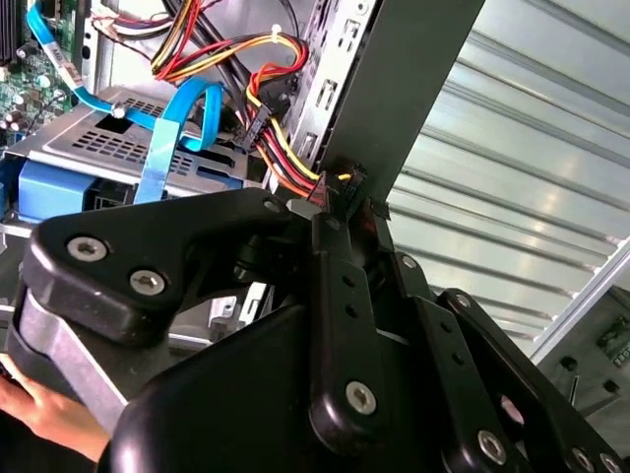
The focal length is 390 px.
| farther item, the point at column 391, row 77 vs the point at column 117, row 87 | The point at column 117, row 87. |
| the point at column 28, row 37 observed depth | 25.9 cm. |
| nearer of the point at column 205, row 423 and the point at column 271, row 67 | The point at column 205, row 423. |
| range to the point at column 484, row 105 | 34.7 cm. |
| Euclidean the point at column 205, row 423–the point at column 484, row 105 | 36.5 cm. |
